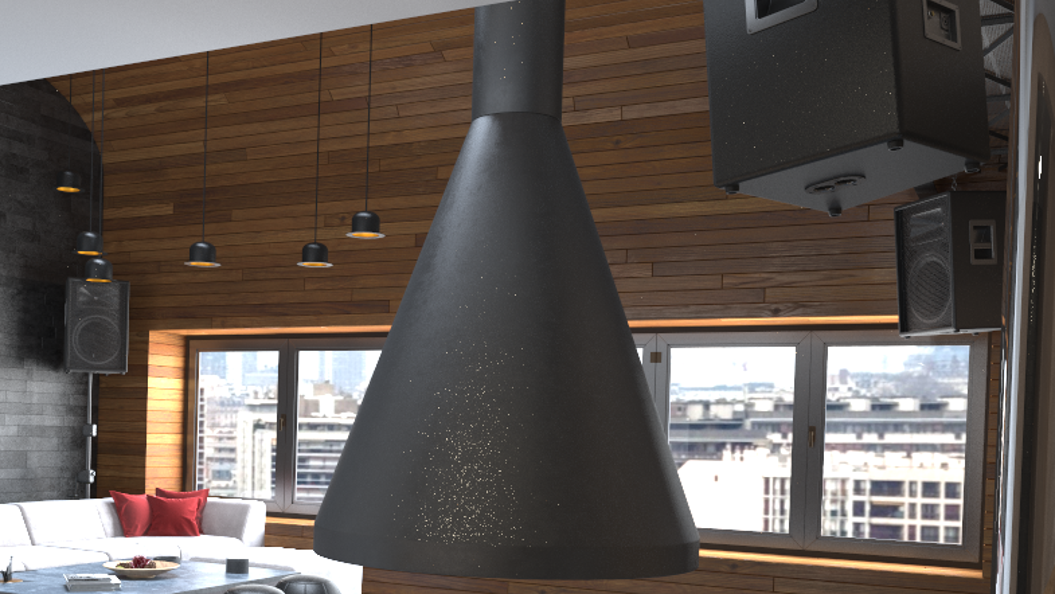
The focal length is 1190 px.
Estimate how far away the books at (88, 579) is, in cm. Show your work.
Opposite edges: (65, 580), (118, 579)
Actual span: about 25.3 cm
Span in the image = sqrt((118 - 65)^2 + (580 - 579)^2) = 53 px
Distance = focal length * actual span / span in the image = 1190 * 25.3 / 53 = 568.1 cm
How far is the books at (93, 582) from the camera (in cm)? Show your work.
Opposite edges: (66, 582), (120, 582)
Actual span: about 26.4 cm
Span in the image = 120 - 66 = 54 px
Distance = focal length * actual span / span in the image = 1190 * 26.4 / 54 = 581.8 cm
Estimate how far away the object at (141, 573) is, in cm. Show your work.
Opposite edges: (104, 568), (180, 566)
Actual span: about 39.5 cm
Span in the image = sqrt((180 - 104)^2 + (568 - 566)^2) = 76 px
Distance = focal length * actual span / span in the image = 1190 * 39.5 / 76 = 618.5 cm
